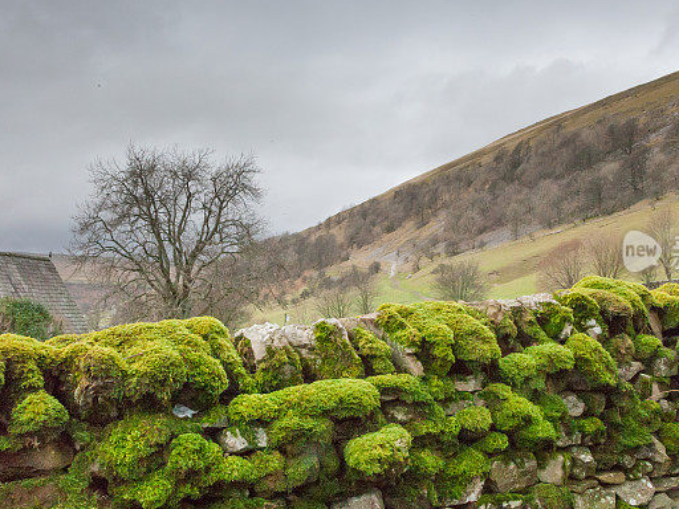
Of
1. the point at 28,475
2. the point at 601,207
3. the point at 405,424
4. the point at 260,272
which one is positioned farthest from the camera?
the point at 601,207

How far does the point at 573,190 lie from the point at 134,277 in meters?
57.9

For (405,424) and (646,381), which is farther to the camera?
(646,381)

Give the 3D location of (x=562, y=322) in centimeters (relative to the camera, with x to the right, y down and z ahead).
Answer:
(198, 61, 455)

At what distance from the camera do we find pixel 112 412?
10.2 feet

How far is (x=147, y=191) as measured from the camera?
28.6 meters

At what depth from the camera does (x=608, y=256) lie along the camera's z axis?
29.1 metres

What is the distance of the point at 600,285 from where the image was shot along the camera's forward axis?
5.17 meters

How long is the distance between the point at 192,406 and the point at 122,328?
0.71m

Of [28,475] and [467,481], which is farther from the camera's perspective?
[467,481]

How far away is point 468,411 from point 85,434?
244 centimetres

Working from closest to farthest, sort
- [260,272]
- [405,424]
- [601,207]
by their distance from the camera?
[405,424] → [260,272] → [601,207]

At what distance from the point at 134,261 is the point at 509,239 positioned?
1881 inches

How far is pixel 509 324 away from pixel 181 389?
2.59 metres

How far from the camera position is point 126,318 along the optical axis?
26508 mm

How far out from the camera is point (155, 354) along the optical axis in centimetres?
315

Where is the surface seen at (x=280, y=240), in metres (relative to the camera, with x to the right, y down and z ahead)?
(-3.55, -0.85, 33.19)

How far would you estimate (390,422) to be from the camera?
3.57 meters

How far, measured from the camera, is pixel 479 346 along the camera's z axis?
3953 millimetres

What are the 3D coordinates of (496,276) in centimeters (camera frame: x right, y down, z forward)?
(1234, 173, 4073)

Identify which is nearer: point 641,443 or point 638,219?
point 641,443

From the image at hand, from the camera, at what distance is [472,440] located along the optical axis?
3859 mm

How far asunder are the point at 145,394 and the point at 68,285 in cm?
2882
